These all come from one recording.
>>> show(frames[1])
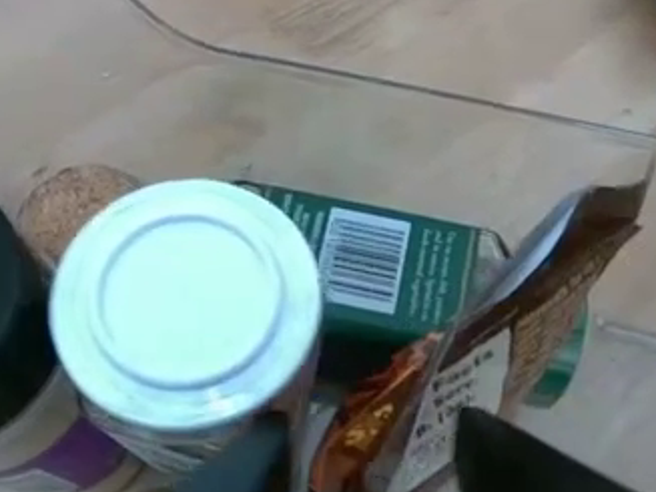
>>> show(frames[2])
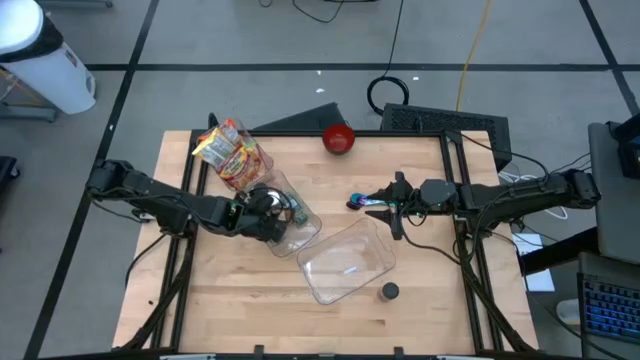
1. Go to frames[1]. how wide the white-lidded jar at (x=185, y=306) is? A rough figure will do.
~5 centimeters
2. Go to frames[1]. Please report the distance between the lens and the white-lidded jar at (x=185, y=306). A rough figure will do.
~11 centimeters
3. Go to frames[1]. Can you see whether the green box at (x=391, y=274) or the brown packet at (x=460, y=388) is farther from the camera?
The green box
